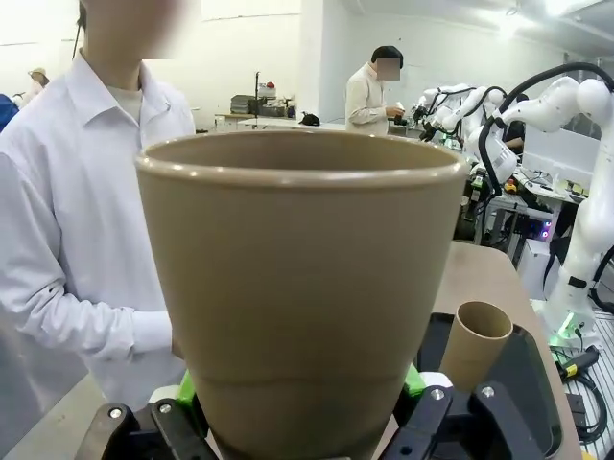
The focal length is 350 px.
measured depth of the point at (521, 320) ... 0.669m
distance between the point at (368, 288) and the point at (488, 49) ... 4.481m
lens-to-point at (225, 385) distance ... 0.079m
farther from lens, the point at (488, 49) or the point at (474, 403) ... the point at (488, 49)
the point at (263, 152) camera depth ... 0.111m
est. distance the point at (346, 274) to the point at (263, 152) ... 0.065m
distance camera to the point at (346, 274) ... 0.060m
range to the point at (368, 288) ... 0.063m
